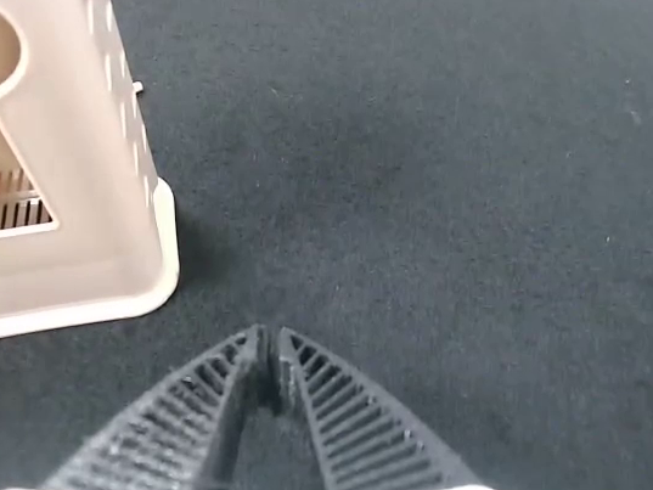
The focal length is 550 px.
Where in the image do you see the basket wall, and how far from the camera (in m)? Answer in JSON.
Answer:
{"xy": [66, 196], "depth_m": 0.157}

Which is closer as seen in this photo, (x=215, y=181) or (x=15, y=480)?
(x=15, y=480)

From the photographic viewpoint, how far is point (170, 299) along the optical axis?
0.208m

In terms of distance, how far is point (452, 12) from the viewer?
0.320 metres

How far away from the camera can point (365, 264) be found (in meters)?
0.222

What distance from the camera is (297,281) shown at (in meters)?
0.216

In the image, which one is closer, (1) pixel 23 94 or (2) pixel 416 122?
(1) pixel 23 94

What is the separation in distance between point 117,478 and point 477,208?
0.623 feet

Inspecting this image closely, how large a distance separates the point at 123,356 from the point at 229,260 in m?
0.054

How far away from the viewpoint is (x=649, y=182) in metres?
0.254

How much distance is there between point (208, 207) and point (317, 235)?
0.049 metres

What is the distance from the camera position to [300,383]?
0.113m

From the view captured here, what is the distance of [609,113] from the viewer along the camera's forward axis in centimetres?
27.9

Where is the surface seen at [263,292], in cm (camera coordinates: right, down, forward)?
(-2.5, 1.8, 21.3)

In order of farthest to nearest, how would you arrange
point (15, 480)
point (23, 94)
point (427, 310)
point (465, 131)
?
point (465, 131), point (427, 310), point (15, 480), point (23, 94)

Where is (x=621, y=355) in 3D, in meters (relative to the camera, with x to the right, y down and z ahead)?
(0.107, 0.040, 0.206)

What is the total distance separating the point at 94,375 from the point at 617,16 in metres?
0.335

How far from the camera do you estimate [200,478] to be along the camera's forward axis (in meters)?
0.088
